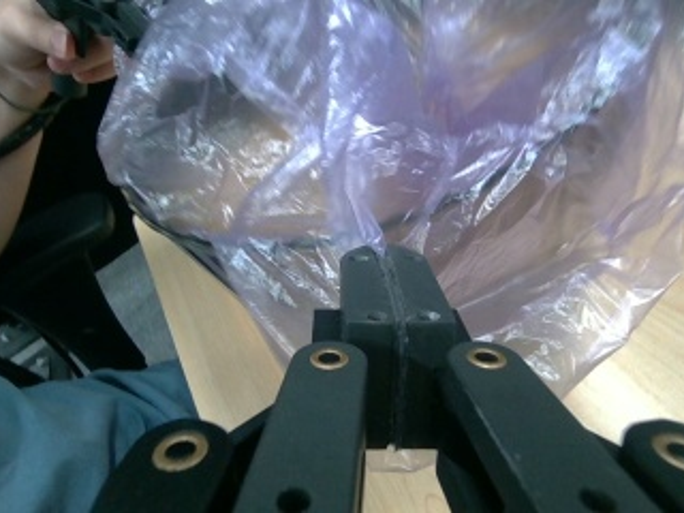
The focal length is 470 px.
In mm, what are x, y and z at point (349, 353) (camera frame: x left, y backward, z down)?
(-1, -73, 15)

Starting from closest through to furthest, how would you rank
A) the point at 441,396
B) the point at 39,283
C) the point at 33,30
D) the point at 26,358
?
the point at 441,396 < the point at 33,30 < the point at 39,283 < the point at 26,358

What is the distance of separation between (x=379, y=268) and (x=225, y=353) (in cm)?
35.6

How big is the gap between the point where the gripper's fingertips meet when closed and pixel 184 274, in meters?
0.454

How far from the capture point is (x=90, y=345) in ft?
1.896

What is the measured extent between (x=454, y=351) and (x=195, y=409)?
0.397 m

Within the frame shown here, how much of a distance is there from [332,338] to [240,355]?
0.360m

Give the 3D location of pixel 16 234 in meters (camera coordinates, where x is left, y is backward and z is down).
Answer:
(0.341, -0.481, -0.023)

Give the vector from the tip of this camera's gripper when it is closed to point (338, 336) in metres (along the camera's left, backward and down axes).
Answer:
(0.009, 0.025, 0.009)

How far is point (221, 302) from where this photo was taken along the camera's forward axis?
478 mm

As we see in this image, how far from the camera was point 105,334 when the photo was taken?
0.582 m

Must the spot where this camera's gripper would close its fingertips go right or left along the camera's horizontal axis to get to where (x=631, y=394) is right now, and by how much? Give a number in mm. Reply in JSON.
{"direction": "right", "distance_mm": 180}

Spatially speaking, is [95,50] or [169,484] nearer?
[169,484]

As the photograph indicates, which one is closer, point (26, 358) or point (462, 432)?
point (462, 432)

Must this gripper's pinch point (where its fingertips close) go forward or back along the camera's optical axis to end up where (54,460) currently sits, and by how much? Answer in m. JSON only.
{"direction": "forward", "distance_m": 0.206}

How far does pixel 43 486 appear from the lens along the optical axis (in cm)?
30.2

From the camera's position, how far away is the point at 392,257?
0.116 meters

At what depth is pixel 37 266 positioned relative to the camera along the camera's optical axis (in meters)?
0.462

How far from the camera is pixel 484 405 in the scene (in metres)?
0.062

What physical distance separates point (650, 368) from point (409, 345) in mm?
303

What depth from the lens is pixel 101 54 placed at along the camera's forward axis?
0.310 metres

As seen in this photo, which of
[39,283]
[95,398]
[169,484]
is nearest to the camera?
[169,484]

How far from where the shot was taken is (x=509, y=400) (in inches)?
2.46

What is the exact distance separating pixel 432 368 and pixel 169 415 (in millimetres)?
396

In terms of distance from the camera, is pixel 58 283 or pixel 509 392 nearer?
pixel 509 392

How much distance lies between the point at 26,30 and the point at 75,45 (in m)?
0.039

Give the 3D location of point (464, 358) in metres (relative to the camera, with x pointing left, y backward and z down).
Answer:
(-0.019, -0.073, 0.016)
